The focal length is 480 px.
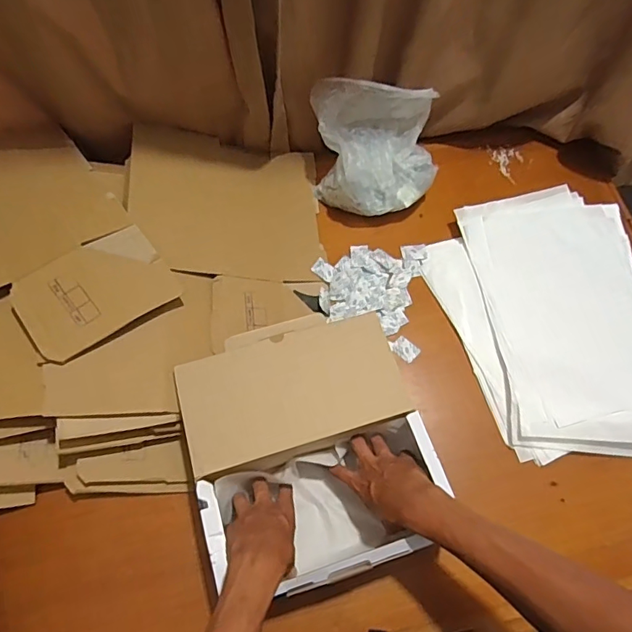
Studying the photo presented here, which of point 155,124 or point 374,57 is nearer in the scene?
point 374,57

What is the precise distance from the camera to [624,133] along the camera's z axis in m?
0.786

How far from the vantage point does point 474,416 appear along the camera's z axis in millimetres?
706

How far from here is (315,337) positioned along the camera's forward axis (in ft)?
2.139

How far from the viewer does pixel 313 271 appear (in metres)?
0.786

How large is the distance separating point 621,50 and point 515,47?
0.149m

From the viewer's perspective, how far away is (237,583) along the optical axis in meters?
0.448

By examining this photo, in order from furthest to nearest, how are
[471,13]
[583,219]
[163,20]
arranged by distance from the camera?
[583,219]
[471,13]
[163,20]

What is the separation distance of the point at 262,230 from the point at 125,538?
1.619 feet

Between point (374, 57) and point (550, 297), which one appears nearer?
point (374, 57)

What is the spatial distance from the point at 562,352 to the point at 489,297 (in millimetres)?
135

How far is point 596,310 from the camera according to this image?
0.772 m

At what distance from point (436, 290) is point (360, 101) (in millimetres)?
318

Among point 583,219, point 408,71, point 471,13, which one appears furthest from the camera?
point 583,219

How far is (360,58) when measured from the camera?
0.710 metres

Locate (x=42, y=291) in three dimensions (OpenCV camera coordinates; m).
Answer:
(-0.357, -0.032, 0.627)

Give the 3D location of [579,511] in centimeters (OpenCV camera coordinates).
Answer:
(35.7, 26.5, 65.2)

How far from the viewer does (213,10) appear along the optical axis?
0.597m

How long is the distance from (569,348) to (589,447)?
148mm

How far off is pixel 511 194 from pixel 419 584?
2.154 ft

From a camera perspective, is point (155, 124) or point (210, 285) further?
point (155, 124)

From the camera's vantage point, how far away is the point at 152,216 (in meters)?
0.735

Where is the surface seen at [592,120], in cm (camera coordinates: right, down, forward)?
(46.2, -32.6, 80.3)
